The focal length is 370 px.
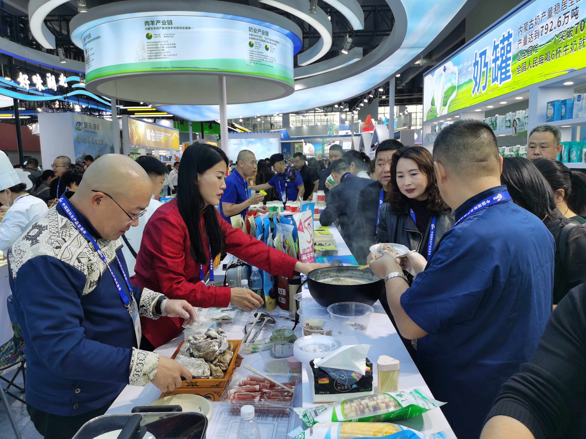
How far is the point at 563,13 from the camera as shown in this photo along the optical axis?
407 cm

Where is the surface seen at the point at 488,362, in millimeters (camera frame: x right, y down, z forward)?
(651, 475, 1228)

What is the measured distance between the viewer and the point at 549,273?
128 cm

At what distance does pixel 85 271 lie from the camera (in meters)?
1.21

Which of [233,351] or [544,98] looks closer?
[233,351]

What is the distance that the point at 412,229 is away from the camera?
93.3 inches

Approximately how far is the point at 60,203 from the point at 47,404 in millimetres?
713

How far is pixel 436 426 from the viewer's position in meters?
0.99

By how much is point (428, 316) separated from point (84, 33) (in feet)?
16.4

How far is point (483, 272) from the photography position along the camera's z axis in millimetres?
1137

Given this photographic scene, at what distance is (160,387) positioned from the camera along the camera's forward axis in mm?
1220

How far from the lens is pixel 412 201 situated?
2.43 metres

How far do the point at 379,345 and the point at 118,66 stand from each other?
408 cm

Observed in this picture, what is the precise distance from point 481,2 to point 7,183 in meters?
9.62

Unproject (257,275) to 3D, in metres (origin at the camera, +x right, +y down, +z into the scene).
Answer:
(-0.21, 0.33, 2.17)

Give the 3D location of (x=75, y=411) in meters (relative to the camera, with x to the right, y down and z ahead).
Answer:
(-0.78, 0.69, 1.32)

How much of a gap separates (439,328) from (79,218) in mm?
1255

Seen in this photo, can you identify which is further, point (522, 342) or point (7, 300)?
point (7, 300)

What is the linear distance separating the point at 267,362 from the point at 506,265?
36.7 inches

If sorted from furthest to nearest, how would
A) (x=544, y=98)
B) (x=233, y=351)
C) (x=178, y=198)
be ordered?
(x=544, y=98) > (x=178, y=198) > (x=233, y=351)

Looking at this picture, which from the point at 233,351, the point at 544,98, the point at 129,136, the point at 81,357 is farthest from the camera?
the point at 129,136

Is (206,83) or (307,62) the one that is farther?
(307,62)

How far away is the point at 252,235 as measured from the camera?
274 centimetres
